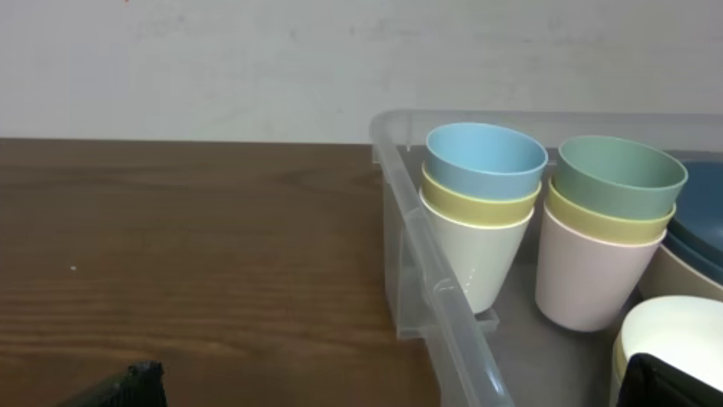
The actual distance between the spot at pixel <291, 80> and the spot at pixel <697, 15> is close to 492 millimetres.
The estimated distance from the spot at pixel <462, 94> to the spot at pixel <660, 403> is 545 millimetres.
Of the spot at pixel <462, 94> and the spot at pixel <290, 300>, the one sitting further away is the spot at pixel <462, 94>.
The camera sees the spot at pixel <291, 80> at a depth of 575 millimetres.
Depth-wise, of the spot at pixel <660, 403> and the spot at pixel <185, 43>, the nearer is the spot at pixel <660, 403>.
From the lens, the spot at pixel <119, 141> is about 596 millimetres away.
